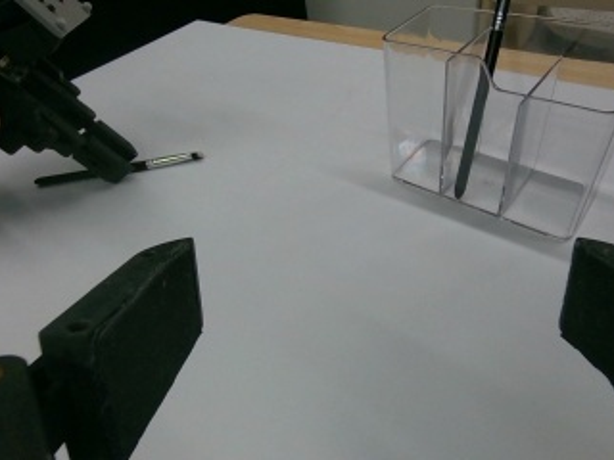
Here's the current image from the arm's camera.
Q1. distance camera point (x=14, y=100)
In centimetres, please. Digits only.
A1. 29.1

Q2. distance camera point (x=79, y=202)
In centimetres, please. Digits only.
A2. 35.1

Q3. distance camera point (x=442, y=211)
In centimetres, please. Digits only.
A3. 26.9

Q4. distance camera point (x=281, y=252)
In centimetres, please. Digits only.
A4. 27.0

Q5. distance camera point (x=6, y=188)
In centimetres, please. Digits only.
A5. 38.6

